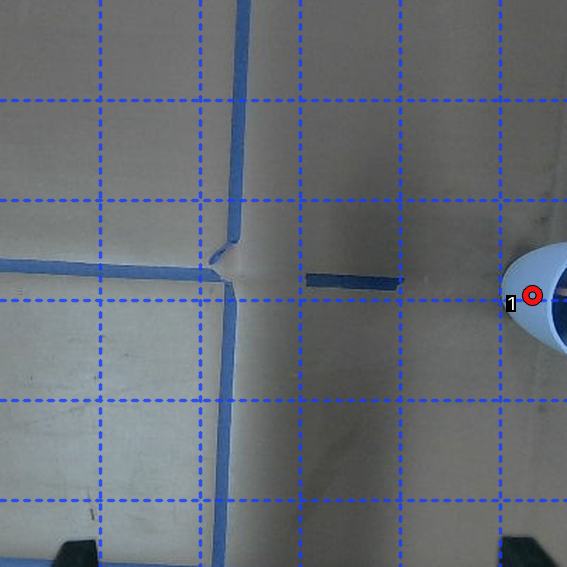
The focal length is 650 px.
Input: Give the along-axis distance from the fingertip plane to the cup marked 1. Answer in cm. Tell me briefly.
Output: The cup marked 1 is 27 cm ahead.
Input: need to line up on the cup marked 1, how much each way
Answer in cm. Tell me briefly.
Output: The move is 17 cm to the right and 4 cm up.
